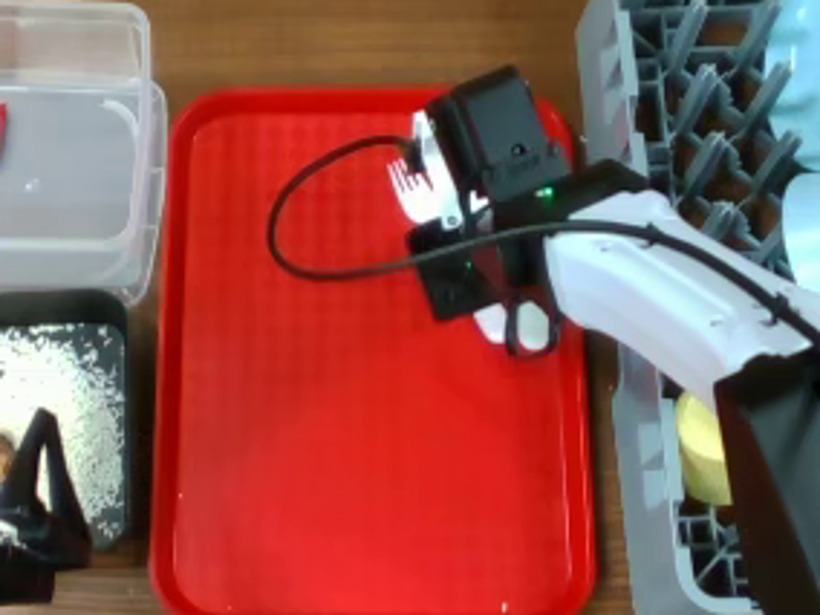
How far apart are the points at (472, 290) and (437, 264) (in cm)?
2.9
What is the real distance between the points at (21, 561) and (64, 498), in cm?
4.1
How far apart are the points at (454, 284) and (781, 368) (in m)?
0.373
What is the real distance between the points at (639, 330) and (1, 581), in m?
0.349
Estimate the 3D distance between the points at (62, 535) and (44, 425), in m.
0.065
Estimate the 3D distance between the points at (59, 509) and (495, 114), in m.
0.326
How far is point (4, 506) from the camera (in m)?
0.677
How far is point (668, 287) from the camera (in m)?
0.584
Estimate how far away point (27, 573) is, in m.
0.708
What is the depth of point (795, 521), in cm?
49.2
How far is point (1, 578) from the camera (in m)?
0.685
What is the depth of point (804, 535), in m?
0.493
